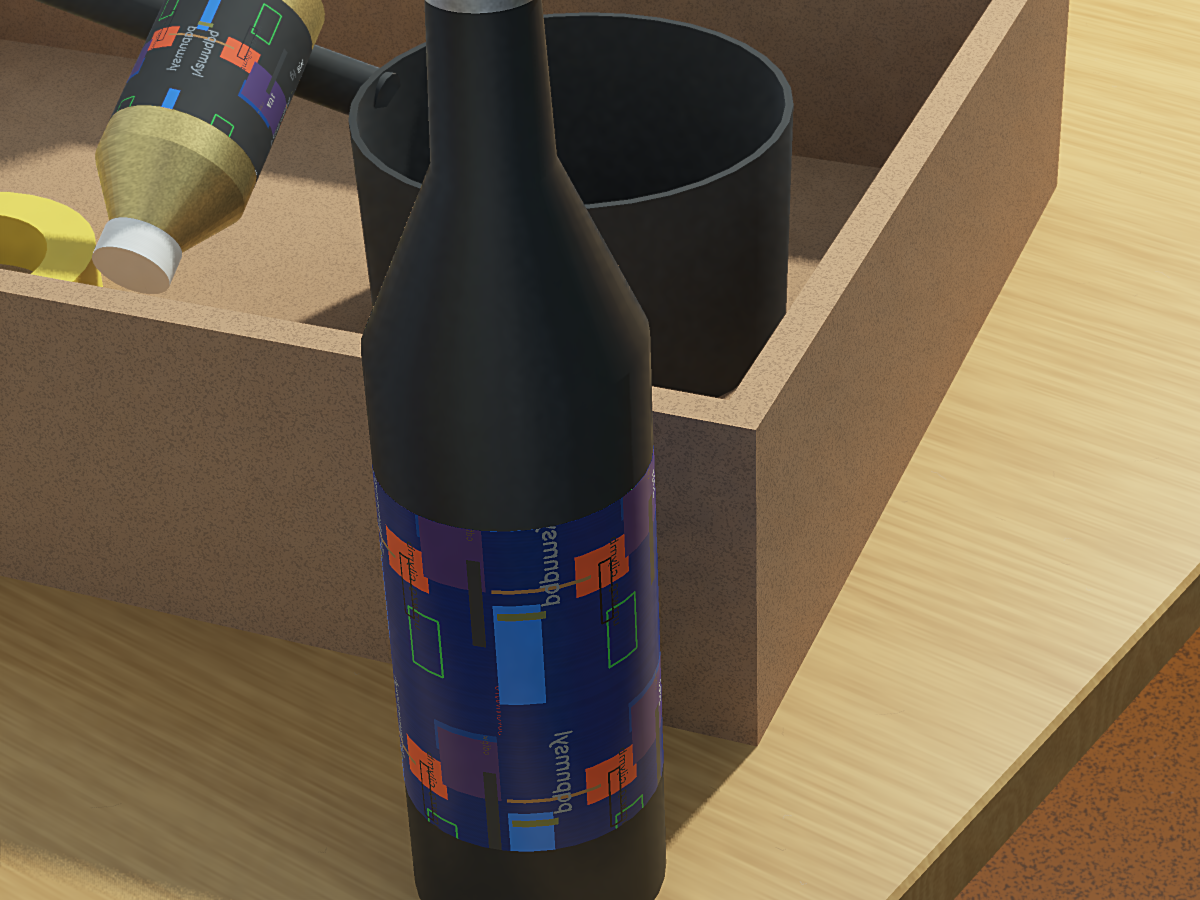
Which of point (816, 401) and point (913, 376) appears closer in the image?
point (816, 401)

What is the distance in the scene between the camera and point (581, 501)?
675 mm

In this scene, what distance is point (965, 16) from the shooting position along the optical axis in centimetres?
109.7

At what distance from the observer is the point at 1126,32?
1.266 m

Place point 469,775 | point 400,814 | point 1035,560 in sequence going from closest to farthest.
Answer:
point 469,775
point 400,814
point 1035,560

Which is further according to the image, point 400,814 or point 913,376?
point 913,376

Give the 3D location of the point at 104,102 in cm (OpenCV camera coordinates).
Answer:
(-23.4, -16.4, 123.6)

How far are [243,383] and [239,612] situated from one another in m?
0.095

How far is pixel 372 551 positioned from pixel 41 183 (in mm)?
395

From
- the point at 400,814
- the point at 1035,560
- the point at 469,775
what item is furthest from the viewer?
the point at 1035,560

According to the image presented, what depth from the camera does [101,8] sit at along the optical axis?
106.0 centimetres

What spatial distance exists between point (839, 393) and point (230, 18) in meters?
0.287

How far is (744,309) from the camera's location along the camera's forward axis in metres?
0.988

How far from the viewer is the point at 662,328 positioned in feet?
3.168

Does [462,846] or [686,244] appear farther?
[686,244]

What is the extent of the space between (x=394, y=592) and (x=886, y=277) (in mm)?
248

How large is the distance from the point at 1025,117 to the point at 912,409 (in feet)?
0.535

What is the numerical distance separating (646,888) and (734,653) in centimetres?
8.5

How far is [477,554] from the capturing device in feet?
2.228

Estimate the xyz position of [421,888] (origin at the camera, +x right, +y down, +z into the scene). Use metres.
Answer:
(-0.053, 0.130, 0.772)

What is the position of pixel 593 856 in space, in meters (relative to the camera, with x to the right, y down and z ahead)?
(-0.002, 0.115, 0.741)

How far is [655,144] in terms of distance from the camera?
3.579 ft

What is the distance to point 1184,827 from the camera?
6.859 feet
